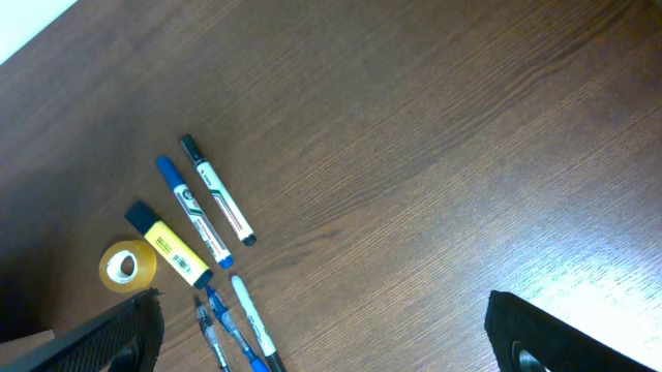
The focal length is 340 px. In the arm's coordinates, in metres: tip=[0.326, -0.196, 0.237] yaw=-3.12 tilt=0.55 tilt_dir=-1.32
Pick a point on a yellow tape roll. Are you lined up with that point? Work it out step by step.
Yellow tape roll: pixel (134, 249)
Spot straight below the gripper: (362, 245)
Error right in the picture ~ -0.240 m
Error up in the picture ~ -0.008 m
Picture right, in the arm's axes = (cos(yaw), sin(yaw)) = (cos(-3.12), sin(-3.12)) = (-1.000, -0.022)
Picture up, in the arm's axes = (-sin(yaw), cos(yaw)) = (0.022, -1.000)
Move = error right * picture right + error up * picture up = -0.240 * (-1.000, -0.022) + (-0.008) * (0.022, -1.000) = (0.240, 0.013) m
Goal = tip + move = (0.326, -0.196) + (0.240, 0.013) = (0.566, -0.183) m
Distance to move = sqrt(0.240**2 + 0.013**2) = 0.240 m
Lined up (within 0.02 m)? 0.240 >= 0.02, so no
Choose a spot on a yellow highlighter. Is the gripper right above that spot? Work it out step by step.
Yellow highlighter: pixel (182, 258)
Spot straight below the gripper: (362, 245)
Error right in the picture ~ -0.185 m
Error up in the picture ~ -0.017 m
Picture right, in the arm's axes = (cos(yaw), sin(yaw)) = (cos(-3.12), sin(-3.12)) = (-1.000, -0.022)
Picture up, in the arm's axes = (-sin(yaw), cos(yaw)) = (0.022, -1.000)
Move = error right * picture right + error up * picture up = -0.185 * (-1.000, -0.022) + (-0.017) * (0.022, -1.000) = (0.185, 0.021) m
Goal = tip + move = (0.326, -0.196) + (0.185, 0.021) = (0.511, -0.175) m
Distance to move = sqrt(0.185**2 + 0.021**2) = 0.186 m
Lined up (within 0.02 m)? 0.186 >= 0.02, so no
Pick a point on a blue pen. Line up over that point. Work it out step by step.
Blue pen: pixel (219, 310)
Spot straight below the gripper: (362, 245)
Error right in the picture ~ -0.148 m
Error up in the picture ~ -0.070 m
Picture right, in the arm's axes = (cos(yaw), sin(yaw)) = (cos(-3.12), sin(-3.12)) = (-1.000, -0.022)
Picture up, in the arm's axes = (-sin(yaw), cos(yaw)) = (0.022, -1.000)
Move = error right * picture right + error up * picture up = -0.148 * (-1.000, -0.022) + (-0.070) * (0.022, -1.000) = (0.146, 0.073) m
Goal = tip + move = (0.326, -0.196) + (0.146, 0.073) = (0.472, -0.123) m
Distance to move = sqrt(0.146**2 + 0.073**2) = 0.163 m
Already lined up (within 0.02 m)? 0.163 >= 0.02, so no
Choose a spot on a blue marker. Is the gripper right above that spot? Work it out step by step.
Blue marker: pixel (210, 237)
Spot straight below the gripper: (362, 245)
Error right in the picture ~ -0.156 m
Error up in the picture ~ 0.006 m
Picture right, in the arm's axes = (cos(yaw), sin(yaw)) = (cos(-3.12), sin(-3.12)) = (-1.000, -0.022)
Picture up, in the arm's axes = (-sin(yaw), cos(yaw)) = (0.022, -1.000)
Move = error right * picture right + error up * picture up = -0.156 * (-1.000, -0.022) + 0.006 * (0.022, -1.000) = (0.156, -0.003) m
Goal = tip + move = (0.326, -0.196) + (0.156, -0.003) = (0.482, -0.199) m
Distance to move = sqrt(0.156**2 + (-0.003)**2) = 0.156 m
Lined up (within 0.02 m)? 0.156 >= 0.02, so no
